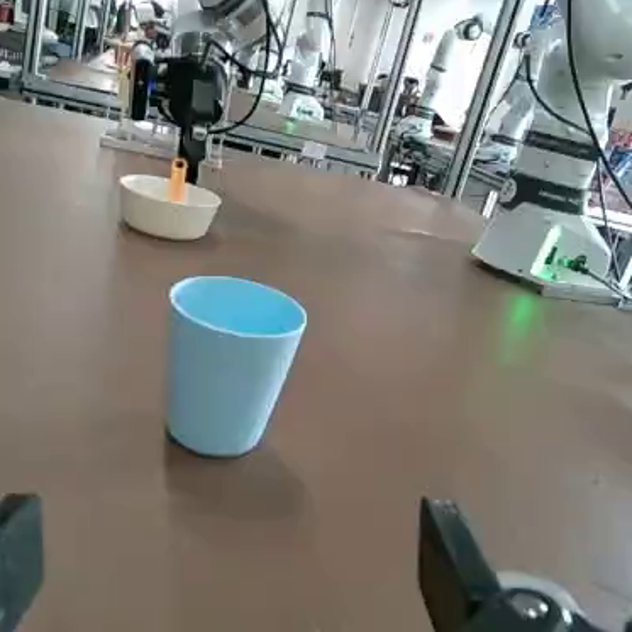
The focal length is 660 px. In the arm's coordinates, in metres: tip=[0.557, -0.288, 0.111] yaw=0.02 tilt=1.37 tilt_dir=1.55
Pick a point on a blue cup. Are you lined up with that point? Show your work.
Blue cup: at (219, 397)
Where the gripper would land if lowered straight down: below the picture
Gap right in the picture ~ -0.006 m
Gap up in the picture ~ 0.183 m
Picture right, in the arm's axes = (cos(yaw), sin(yaw)) = (cos(0.02), sin(0.02)) = (1.000, 0.020)
Picture up, in the arm's axes = (-sin(yaw), cos(yaw)) = (-0.020, 1.000)
Move = gap right * picture right + gap up * picture up = -0.006 * (1.000, 0.020) + 0.183 * (-0.020, 1.000) = (-0.010, 0.183) m
Target = tip + move = (0.557, -0.288) + (-0.010, 0.183) = (0.547, -0.105) m
Length of the move = sqrt((-0.010)**2 + 0.183**2) = 0.183 m
Lined up (within 0.02 m)? 0.183 >= 0.02, so no
